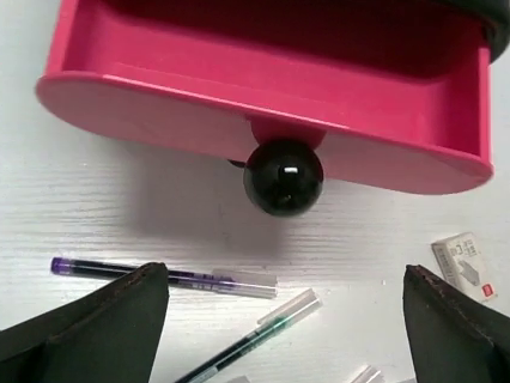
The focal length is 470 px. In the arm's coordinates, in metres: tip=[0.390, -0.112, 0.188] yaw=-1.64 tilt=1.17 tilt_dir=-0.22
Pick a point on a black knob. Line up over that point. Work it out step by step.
Black knob: at (283, 170)
Going straight down, the gripper lands at: (205, 311)
Error right in the picture ≈ 0.003 m
Error up in the picture ≈ 0.040 m
Picture right, in the arm's axes = (cos(yaw), sin(yaw)) = (cos(-1.64), sin(-1.64)) = (-0.069, -0.998)
Picture up, in the arm's axes = (-sin(yaw), cos(yaw)) = (0.998, -0.069)
Move = error right · picture right + error up · picture up = 0.003 · (-0.069, -0.998) + 0.040 · (0.998, -0.069) = (0.040, -0.006) m
Target = tip + move = (0.390, -0.112) + (0.040, -0.006) = (0.430, -0.118) m
Length of the move = √(0.040² + (-0.006)²) = 0.040 m
Lined up before moving (within 0.02 m)? 0.040 ≥ 0.02, so no
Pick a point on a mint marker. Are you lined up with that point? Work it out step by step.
Mint marker: at (291, 312)
Going straight down, the gripper lands at: (205, 311)
Error right in the picture ≈ 0.058 m
Error up in the picture ≈ 0.001 m
Picture right, in the arm's axes = (cos(yaw), sin(yaw)) = (cos(-1.64), sin(-1.64)) = (-0.069, -0.998)
Picture up, in the arm's axes = (-sin(yaw), cos(yaw)) = (0.998, -0.069)
Move = error right · picture right + error up · picture up = 0.058 · (-0.069, -0.998) + 0.001 · (0.998, -0.069) = (-0.003, -0.058) m
Target = tip + move = (0.390, -0.112) + (-0.003, -0.058) = (0.387, -0.170) m
Length of the move = √((-0.003)² + (-0.058)²) = 0.058 m
Lined up (within 0.02 m)? 0.058 ≥ 0.02, so no
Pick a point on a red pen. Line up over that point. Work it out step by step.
Red pen: at (369, 380)
Going straight down, the gripper lands at: (205, 311)
Error right in the picture ≈ 0.117 m
Error up in the picture ≈ -0.045 m
Picture right, in the arm's axes = (cos(yaw), sin(yaw)) = (cos(-1.64), sin(-1.64)) = (-0.069, -0.998)
Picture up, in the arm's axes = (-sin(yaw), cos(yaw)) = (0.998, -0.069)
Move = error right · picture right + error up · picture up = 0.117 · (-0.069, -0.998) + (-0.045) · (0.998, -0.069) = (-0.053, -0.114) m
Target = tip + move = (0.390, -0.112) + (-0.053, -0.114) = (0.337, -0.226) m
Length of the move = √((-0.053)² + (-0.114)²) = 0.126 m
Lined up before moving (within 0.02 m)? 0.126 ≥ 0.02, so no
